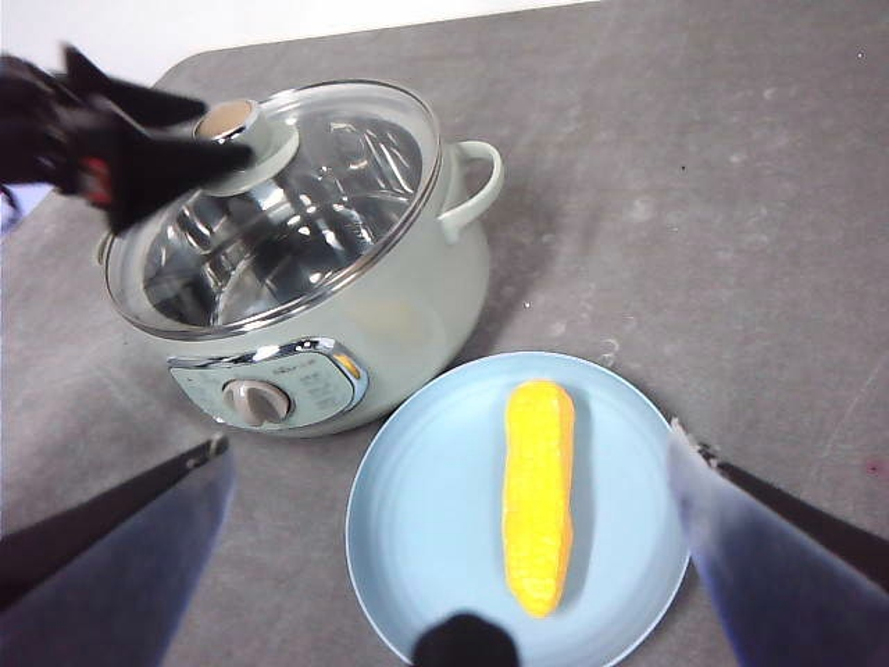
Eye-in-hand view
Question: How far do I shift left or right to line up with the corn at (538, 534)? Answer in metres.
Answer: Around 0.04 m to the right.

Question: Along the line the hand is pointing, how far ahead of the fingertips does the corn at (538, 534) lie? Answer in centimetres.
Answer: 15 cm along the approach axis.

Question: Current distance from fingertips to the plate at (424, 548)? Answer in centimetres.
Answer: Roughly 26 cm.

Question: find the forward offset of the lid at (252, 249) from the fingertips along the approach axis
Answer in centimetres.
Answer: 37 cm or so.

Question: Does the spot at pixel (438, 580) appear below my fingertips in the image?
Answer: Yes.

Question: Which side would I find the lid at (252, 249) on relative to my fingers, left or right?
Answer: From what I can see, left.

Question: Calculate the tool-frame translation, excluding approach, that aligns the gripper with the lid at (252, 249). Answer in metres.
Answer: It's 0.16 m to the left and 0.05 m down in the gripper's frame.

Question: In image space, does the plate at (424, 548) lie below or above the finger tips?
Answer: The plate at (424, 548) appears below the finger tips in the picture.

